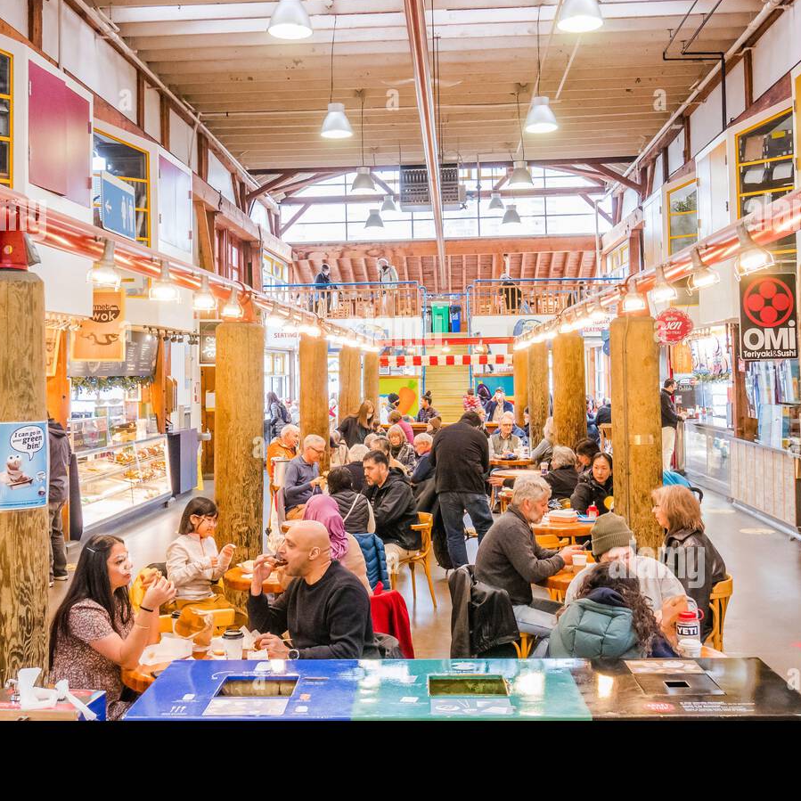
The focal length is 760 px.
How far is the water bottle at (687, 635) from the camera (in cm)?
382.2
